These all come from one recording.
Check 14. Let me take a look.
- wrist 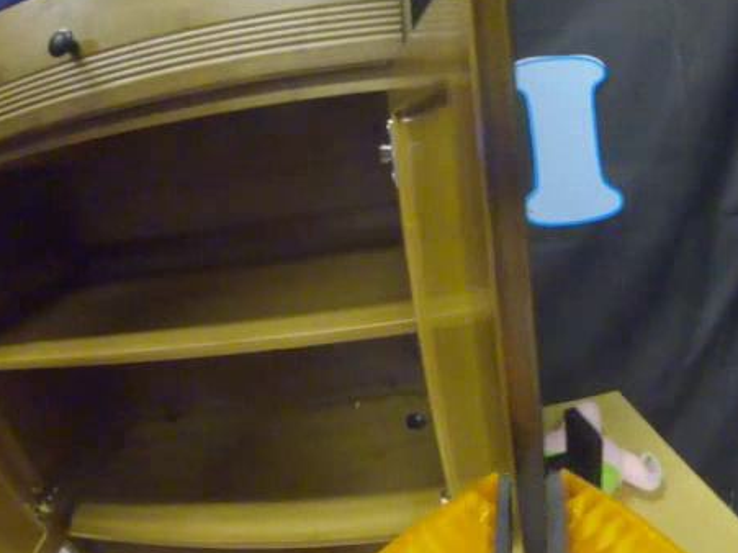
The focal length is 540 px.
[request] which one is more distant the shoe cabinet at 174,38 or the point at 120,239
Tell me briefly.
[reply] The point at 120,239 lies farther out.
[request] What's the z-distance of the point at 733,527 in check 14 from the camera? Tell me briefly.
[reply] I'd estimate 45.5 cm.
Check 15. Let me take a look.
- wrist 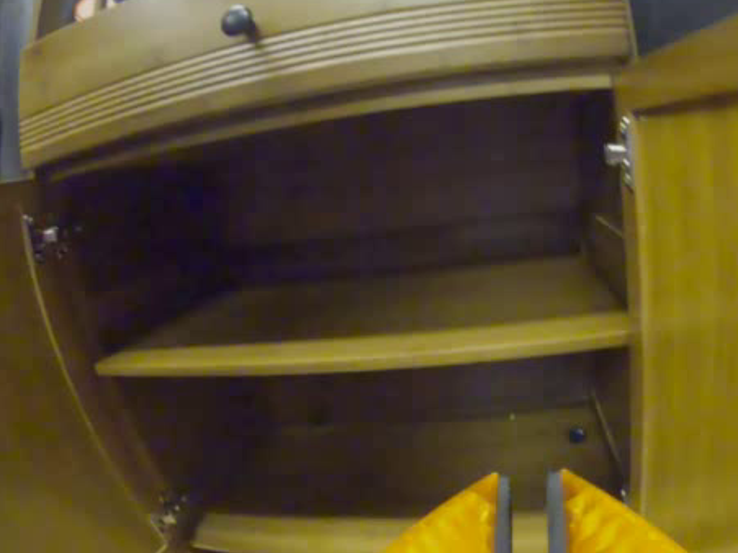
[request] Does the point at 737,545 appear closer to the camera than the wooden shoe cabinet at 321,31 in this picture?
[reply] Yes.
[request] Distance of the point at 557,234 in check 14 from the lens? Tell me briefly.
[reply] 78.1 cm or so.
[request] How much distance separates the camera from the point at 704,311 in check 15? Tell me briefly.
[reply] Looks like 23.9 cm.
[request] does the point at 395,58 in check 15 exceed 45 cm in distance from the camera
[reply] No.
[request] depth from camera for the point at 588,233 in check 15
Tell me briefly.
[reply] Approximately 59.3 cm.
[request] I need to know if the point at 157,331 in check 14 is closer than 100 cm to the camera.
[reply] Yes.
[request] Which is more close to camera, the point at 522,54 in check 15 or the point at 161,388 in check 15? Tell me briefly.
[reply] The point at 522,54 in check 15 is nearer the lens.
